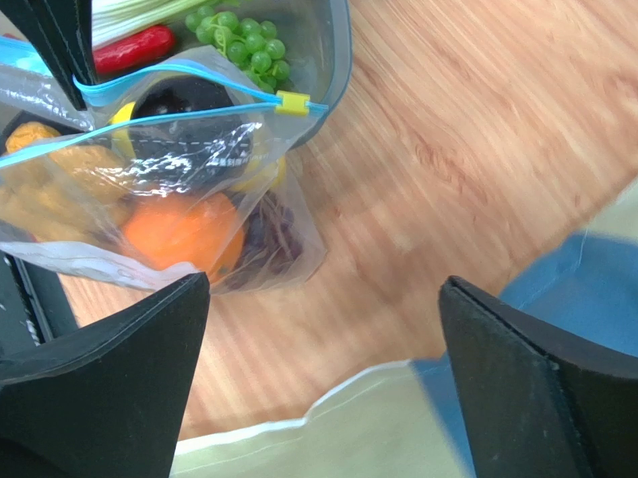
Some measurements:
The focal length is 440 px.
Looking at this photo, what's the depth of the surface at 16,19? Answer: 17.6 cm
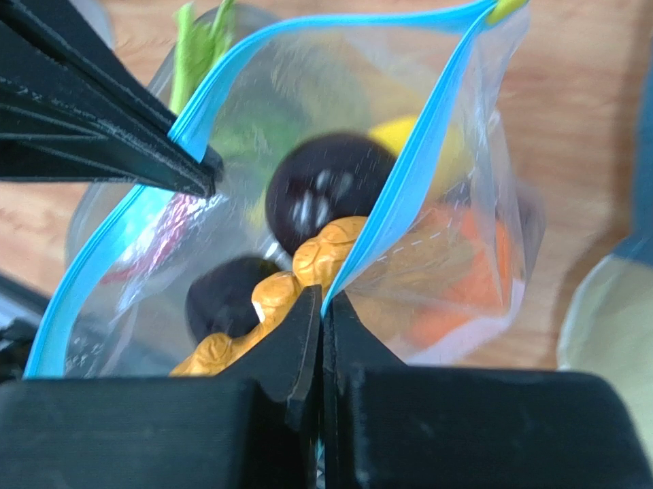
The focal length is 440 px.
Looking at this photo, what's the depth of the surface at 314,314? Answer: 11.3 cm
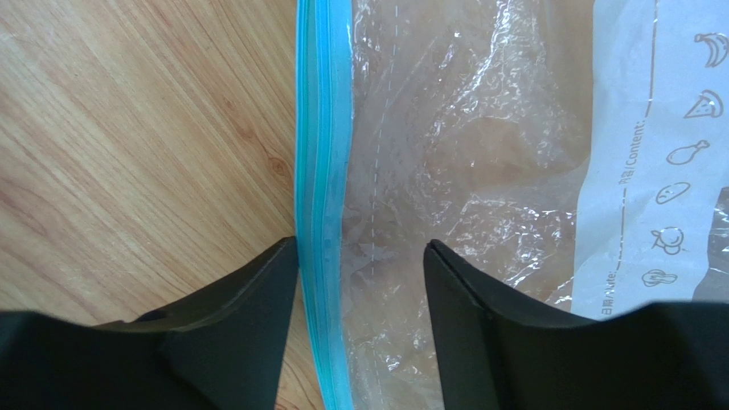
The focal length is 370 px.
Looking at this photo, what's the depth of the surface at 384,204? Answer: 16.1 cm
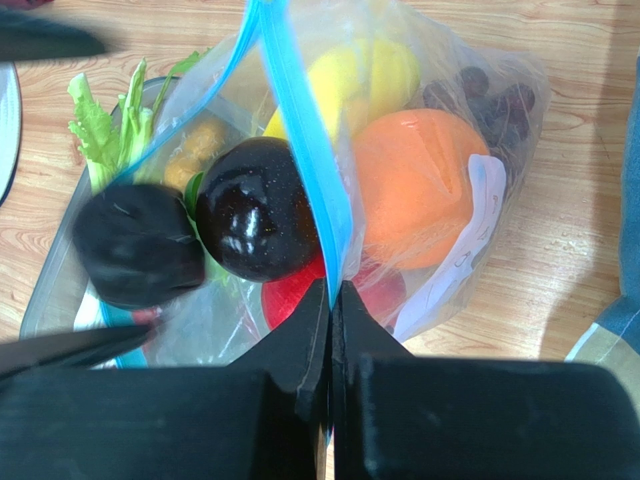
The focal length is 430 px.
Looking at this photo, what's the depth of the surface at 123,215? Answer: 18.4 cm
